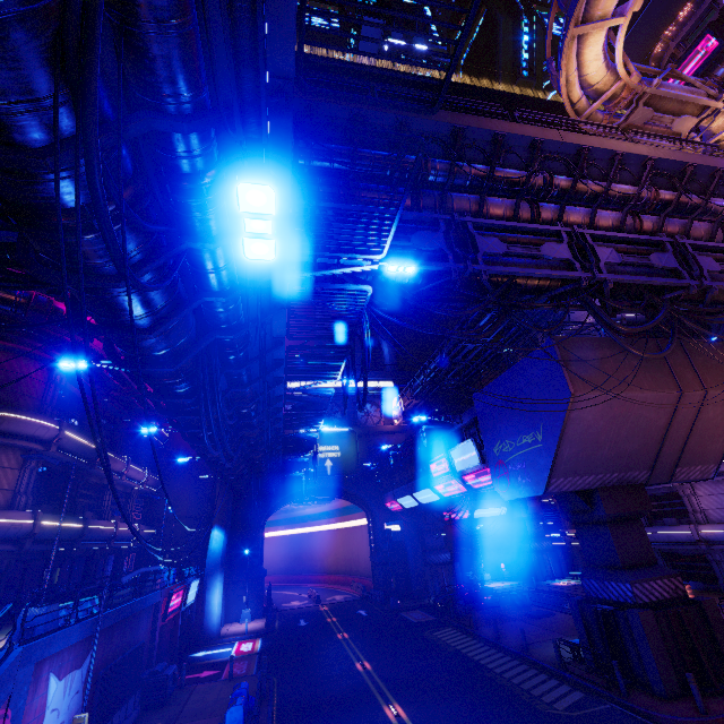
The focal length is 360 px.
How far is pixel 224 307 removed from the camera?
7.86 m

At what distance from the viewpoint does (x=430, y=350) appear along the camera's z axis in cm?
6391

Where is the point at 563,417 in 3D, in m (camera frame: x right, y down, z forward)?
(8.42, 2.33, 15.09)

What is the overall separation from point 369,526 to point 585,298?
40063 mm

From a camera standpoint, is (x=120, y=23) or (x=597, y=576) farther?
(x=597, y=576)

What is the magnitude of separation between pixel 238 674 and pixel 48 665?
44.6ft

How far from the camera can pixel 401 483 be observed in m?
36.4

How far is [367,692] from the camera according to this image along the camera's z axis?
55.4 ft

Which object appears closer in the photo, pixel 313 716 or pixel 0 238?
pixel 0 238

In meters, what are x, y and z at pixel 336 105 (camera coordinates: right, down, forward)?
(-0.79, -7.91, 11.17)

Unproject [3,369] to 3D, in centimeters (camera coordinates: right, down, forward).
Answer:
(-1828, 38, 1848)

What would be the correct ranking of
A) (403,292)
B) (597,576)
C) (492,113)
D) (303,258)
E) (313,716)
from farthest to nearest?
(492,113) > (597,576) > (313,716) > (403,292) > (303,258)

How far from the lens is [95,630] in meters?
12.6

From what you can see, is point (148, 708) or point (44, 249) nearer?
point (44, 249)

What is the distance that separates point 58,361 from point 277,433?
12.4 m

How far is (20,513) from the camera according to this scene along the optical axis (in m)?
17.2

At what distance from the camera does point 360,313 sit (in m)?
10.8

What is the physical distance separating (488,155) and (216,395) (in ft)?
39.5

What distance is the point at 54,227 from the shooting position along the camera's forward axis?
4.54 meters

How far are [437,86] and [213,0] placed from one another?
76.4 metres

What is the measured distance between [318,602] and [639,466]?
121 ft

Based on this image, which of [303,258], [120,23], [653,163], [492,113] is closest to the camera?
[120,23]

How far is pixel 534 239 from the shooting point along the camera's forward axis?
13.9 meters
